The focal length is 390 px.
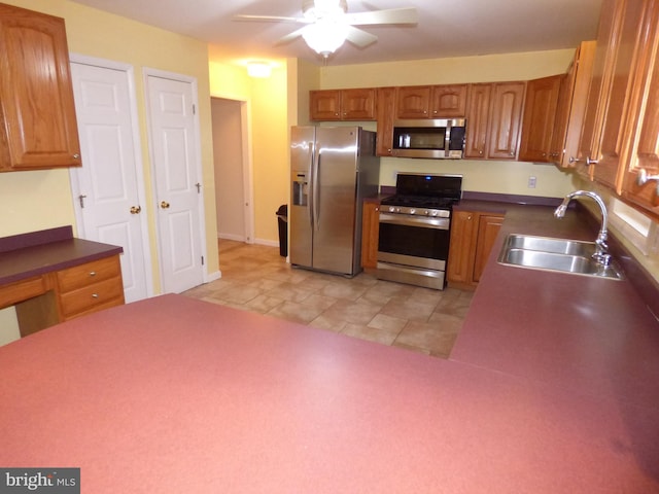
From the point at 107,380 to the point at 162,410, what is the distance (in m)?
0.21

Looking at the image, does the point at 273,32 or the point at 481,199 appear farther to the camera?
the point at 481,199

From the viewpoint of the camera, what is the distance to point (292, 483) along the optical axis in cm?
70

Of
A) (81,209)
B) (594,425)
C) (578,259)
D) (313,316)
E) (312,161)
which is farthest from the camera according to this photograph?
(312,161)

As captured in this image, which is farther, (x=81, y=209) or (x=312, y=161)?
(x=312, y=161)

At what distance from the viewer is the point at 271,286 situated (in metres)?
4.27

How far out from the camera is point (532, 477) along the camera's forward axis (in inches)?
28.0

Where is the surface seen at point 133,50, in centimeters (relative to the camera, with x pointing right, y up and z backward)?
(-161, 161, -323)

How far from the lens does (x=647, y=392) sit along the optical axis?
0.98 m

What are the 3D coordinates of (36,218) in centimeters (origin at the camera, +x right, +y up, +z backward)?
(-203, 20, -271)

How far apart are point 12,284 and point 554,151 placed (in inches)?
146

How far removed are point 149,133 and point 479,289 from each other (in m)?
3.06

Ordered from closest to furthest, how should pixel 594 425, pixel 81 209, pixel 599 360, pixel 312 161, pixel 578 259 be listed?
pixel 594 425 < pixel 599 360 < pixel 578 259 < pixel 81 209 < pixel 312 161

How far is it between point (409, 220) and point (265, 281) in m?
1.73

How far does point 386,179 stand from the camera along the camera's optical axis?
4.89 m

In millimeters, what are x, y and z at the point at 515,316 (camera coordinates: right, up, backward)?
(668, -250, -1411)

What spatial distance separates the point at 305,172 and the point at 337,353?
3515 mm

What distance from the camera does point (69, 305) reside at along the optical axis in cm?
231

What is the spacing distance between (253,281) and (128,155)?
1813 mm

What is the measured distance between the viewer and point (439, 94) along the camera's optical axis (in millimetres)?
4133

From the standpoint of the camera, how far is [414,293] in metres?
4.11

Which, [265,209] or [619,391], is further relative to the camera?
[265,209]

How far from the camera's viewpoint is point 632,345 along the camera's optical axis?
1.23 meters
